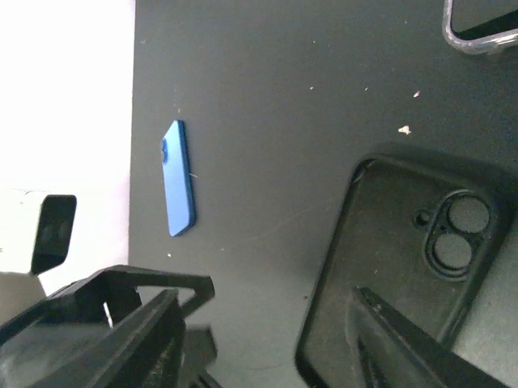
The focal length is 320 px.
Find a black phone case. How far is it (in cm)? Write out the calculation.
Position in the image: (380, 250)
Edge pixels: (324, 261), (468, 309)
Span in pixels = √((468 - 324)² + (309 - 261)²) = 152 px
True span ≈ 8.0 cm
Depth = focal length × true span / span in pixels = 320 × 8.0 / 152 = 16.8 cm
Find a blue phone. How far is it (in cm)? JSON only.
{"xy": [175, 161], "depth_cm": 41.5}
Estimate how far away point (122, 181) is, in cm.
69.9
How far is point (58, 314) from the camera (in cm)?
17.8
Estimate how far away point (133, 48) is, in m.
0.662
